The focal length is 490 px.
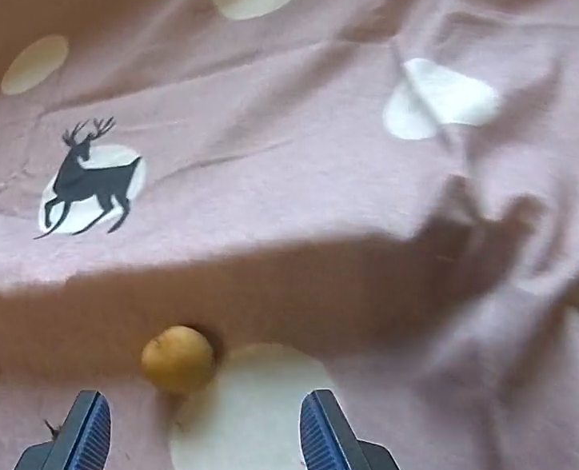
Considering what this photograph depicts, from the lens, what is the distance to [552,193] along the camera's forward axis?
0.182 metres

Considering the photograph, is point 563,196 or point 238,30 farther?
point 238,30

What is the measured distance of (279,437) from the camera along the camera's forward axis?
17.2 centimetres

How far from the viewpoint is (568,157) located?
219 millimetres

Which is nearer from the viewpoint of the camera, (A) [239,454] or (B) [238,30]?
(A) [239,454]

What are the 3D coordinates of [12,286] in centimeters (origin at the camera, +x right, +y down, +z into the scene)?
(-12.2, 2.2, 19.2)

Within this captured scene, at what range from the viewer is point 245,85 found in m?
0.286

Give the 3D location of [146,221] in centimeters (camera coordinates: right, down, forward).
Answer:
(-6.8, -0.7, 23.0)

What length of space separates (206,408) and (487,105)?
0.189 metres

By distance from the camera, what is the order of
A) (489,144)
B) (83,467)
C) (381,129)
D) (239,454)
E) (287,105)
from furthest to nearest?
(287,105) → (381,129) → (489,144) → (239,454) → (83,467)

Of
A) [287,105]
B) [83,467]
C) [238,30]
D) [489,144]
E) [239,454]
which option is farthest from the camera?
[238,30]

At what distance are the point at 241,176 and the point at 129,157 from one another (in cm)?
7.5

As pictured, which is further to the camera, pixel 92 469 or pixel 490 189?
pixel 490 189

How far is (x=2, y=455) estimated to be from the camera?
17.7cm

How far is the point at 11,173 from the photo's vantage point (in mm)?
285

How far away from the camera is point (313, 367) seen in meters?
0.186

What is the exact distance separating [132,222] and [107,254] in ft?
0.133

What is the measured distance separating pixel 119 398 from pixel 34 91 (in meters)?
0.268

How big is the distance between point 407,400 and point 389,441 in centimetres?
1.7

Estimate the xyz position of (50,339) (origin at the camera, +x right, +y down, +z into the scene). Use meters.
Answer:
(-0.104, 0.045, 0.195)

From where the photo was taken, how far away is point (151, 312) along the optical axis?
0.192 m

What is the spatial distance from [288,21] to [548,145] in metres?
0.180

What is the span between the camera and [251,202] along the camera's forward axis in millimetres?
217
